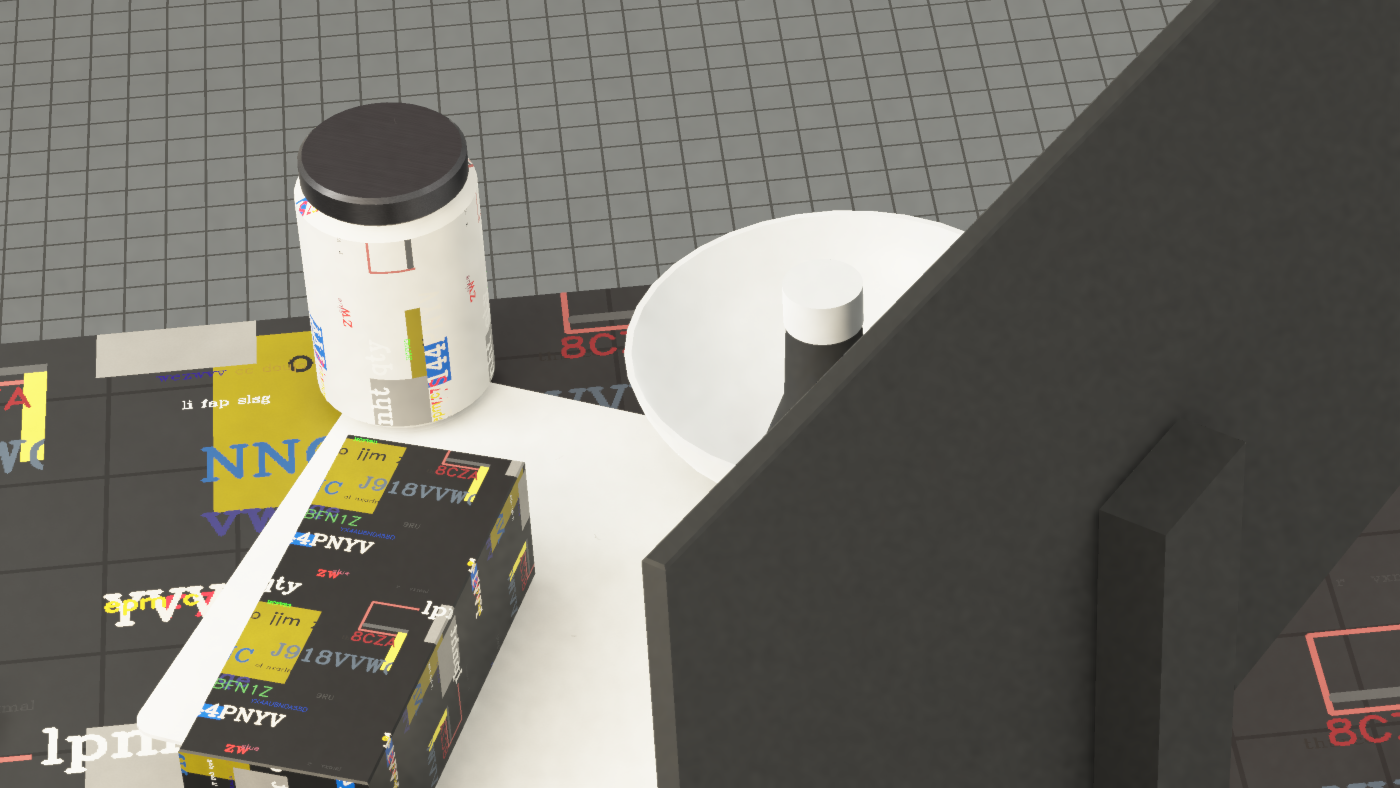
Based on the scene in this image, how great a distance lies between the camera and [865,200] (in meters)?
3.123

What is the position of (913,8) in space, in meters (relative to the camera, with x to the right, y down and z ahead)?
(0.163, -0.294, 3.306)

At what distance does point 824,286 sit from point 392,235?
0.296 meters

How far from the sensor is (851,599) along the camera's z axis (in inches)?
50.78

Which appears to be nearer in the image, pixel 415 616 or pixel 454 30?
pixel 415 616

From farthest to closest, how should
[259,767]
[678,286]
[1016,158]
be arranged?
1. [1016,158]
2. [678,286]
3. [259,767]

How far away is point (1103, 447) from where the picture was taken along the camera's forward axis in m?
1.418

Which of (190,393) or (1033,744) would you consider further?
(190,393)

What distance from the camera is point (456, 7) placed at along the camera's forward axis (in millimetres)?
3334

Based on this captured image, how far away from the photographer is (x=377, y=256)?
1.842m

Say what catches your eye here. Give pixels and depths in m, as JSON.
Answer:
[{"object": "box", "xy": [372, 626], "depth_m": 1.718}]

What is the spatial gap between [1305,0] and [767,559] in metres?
0.327

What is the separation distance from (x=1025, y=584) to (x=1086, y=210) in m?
0.133

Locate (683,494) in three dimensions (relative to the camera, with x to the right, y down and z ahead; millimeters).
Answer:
(-7, 43, 1868)

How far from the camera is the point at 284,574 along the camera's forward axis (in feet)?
5.722

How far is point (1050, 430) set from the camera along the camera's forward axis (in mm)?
1376

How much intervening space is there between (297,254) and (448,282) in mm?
1254

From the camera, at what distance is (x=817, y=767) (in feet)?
4.296
